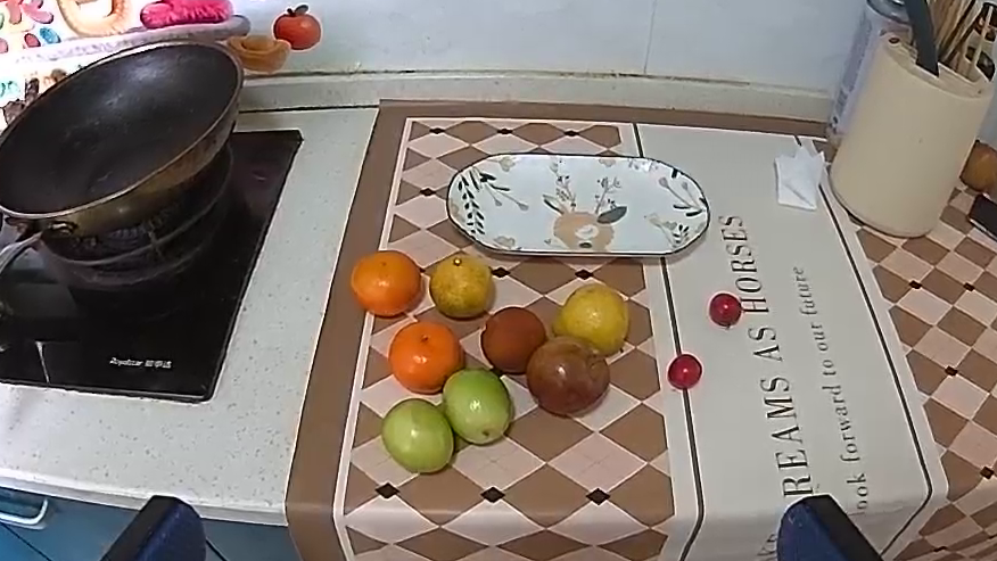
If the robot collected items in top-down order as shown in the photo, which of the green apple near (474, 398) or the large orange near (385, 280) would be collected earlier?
the large orange

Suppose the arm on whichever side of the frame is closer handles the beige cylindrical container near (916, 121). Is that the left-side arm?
no

